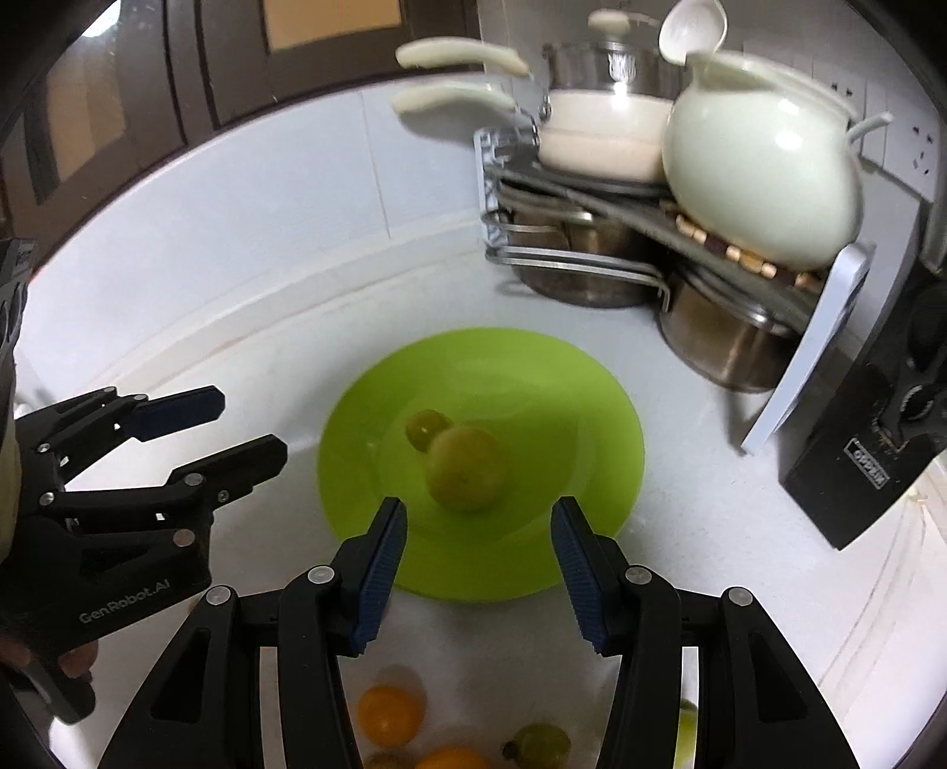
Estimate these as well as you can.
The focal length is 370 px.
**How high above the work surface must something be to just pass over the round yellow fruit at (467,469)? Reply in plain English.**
It reaches 4.1 cm.

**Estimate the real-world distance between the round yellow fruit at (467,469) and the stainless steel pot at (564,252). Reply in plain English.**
It's about 21.6 cm.

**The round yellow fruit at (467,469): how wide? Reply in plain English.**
Around 4.6 cm across.

